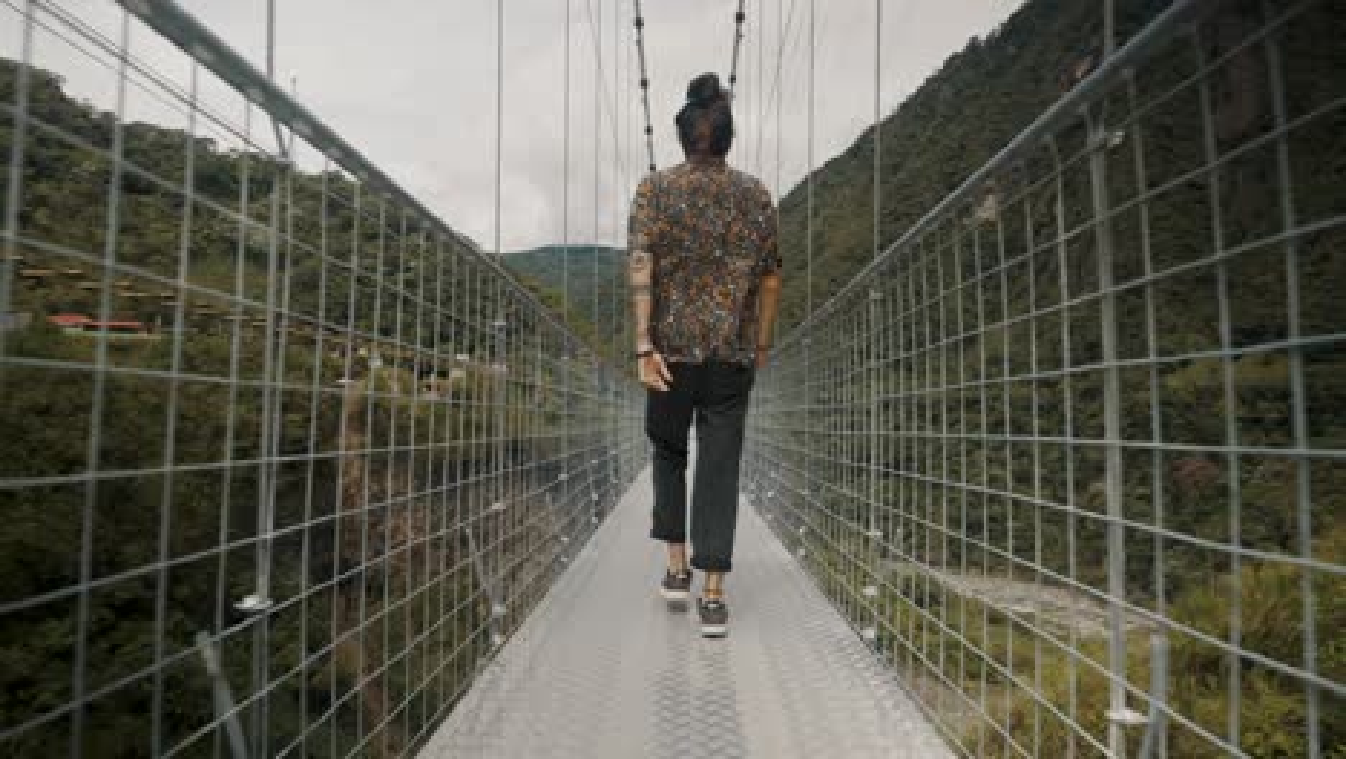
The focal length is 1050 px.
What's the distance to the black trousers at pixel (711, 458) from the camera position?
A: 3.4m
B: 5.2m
A

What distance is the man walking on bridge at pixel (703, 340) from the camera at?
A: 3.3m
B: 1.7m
A

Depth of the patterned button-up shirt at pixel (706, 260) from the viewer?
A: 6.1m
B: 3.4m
B

